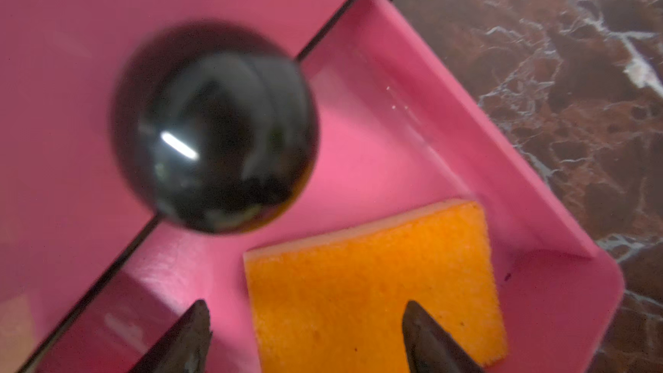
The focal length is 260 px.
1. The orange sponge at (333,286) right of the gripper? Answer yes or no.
Yes
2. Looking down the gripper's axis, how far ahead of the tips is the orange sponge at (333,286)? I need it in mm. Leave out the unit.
14
